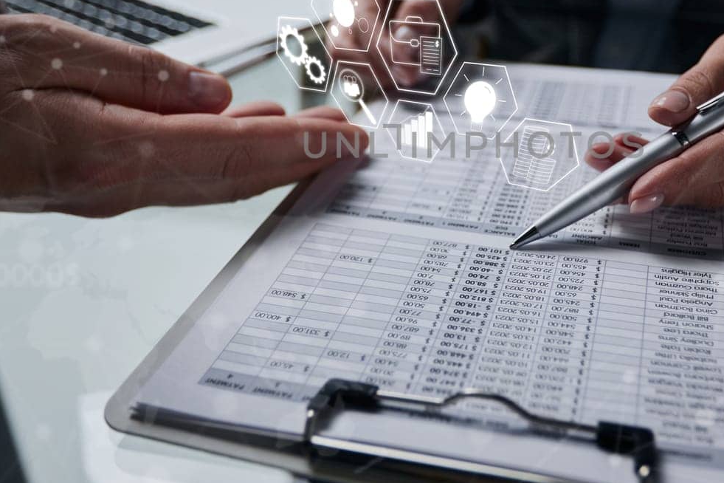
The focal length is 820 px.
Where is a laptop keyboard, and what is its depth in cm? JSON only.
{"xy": [90, 7], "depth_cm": 43.5}
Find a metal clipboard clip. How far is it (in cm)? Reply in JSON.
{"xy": [480, 470], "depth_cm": 25.3}
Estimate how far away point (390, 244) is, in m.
0.350
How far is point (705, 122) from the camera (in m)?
0.359
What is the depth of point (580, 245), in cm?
34.7
